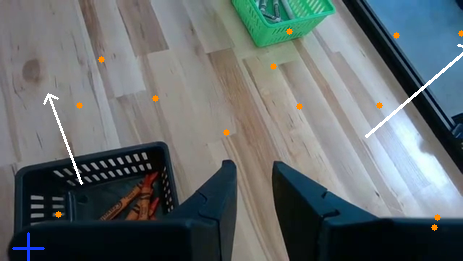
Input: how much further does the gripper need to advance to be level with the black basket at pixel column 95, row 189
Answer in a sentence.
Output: Looking down the gripper's axis, the fingertips are behind the black basket at pixel column 95, row 189 by 3.8 inches.
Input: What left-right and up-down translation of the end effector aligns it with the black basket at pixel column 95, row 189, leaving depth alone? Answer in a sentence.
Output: The horizontal and vertical correction to target the black basket at pixel column 95, row 189 is 5.9 inches left and 3.1 inches down.
